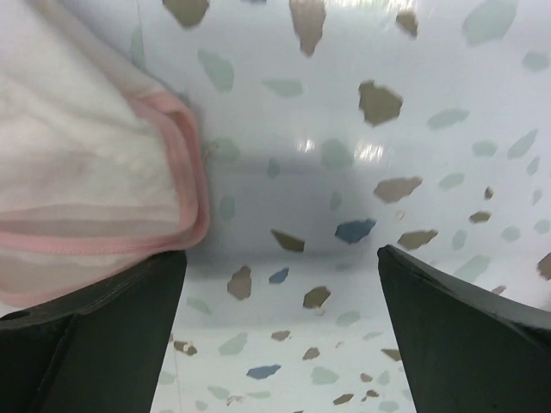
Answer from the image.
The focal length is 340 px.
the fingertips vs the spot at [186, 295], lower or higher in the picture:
higher
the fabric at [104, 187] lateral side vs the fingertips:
left
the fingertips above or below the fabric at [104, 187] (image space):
below
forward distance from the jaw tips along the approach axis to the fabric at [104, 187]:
6 millimetres
